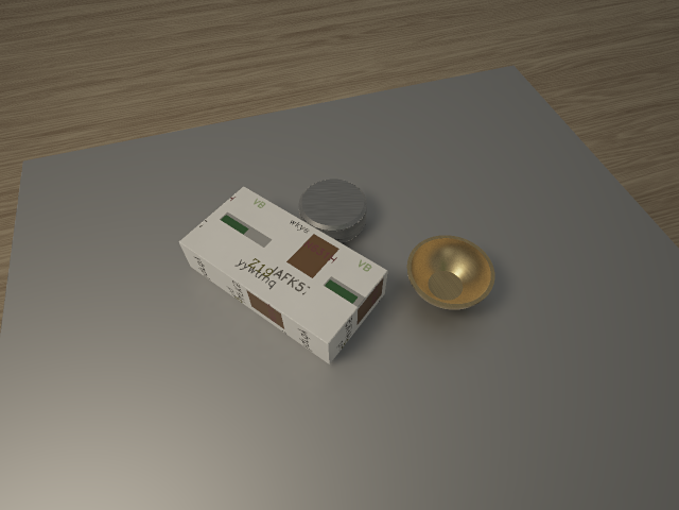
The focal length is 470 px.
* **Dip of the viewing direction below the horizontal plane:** 54 degrees
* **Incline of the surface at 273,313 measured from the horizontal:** 89 degrees
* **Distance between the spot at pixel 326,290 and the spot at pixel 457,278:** 164 millimeters
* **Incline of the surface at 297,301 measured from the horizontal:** 0 degrees
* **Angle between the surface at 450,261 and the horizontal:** 44 degrees
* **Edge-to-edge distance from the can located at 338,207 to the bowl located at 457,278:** 76 millimeters
